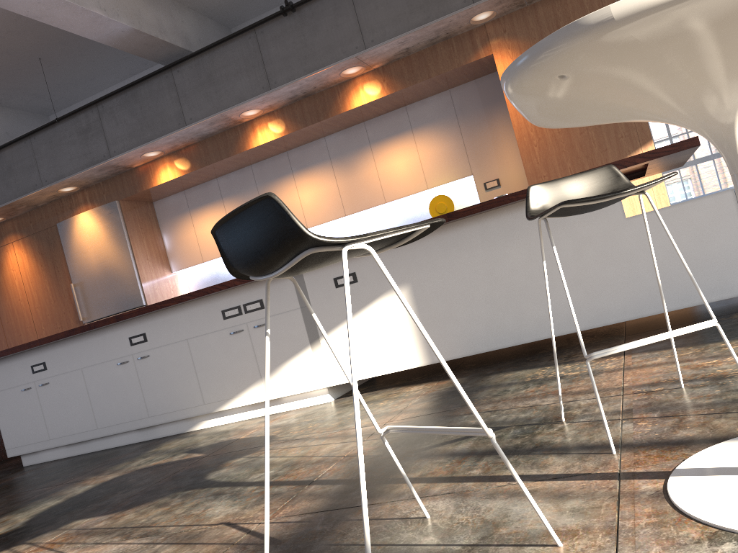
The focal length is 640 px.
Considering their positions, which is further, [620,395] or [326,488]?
[620,395]

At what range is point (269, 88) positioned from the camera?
235 inches

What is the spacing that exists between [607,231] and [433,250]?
101 cm

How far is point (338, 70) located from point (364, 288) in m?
2.74

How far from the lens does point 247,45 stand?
600cm

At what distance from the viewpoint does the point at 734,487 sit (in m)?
1.35

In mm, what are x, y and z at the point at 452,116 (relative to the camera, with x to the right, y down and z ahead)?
(572, -1761, 6446)

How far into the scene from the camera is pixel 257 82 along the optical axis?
6000mm

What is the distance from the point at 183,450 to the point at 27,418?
2.11 meters

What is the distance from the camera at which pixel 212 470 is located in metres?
3.04

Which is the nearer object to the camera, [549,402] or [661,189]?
[549,402]

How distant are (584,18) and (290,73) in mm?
5244

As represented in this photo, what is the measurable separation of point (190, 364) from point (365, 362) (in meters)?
1.35

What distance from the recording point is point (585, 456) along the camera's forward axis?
1814 mm

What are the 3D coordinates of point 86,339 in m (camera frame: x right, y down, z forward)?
(-2.36, 0.38, 4.87)

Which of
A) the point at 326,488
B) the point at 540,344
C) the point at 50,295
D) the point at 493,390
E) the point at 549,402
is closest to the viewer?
the point at 326,488

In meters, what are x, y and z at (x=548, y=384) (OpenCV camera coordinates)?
(0.70, 0.43, 2.93)

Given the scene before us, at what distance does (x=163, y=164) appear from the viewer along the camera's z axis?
7.04 m

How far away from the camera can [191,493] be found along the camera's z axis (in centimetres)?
268

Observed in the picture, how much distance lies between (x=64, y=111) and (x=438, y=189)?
503cm

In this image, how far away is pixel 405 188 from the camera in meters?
6.68

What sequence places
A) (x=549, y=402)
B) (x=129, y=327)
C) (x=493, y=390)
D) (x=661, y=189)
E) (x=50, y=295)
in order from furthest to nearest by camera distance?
1. (x=50, y=295)
2. (x=661, y=189)
3. (x=129, y=327)
4. (x=493, y=390)
5. (x=549, y=402)

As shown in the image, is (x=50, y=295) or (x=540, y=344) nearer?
(x=540, y=344)
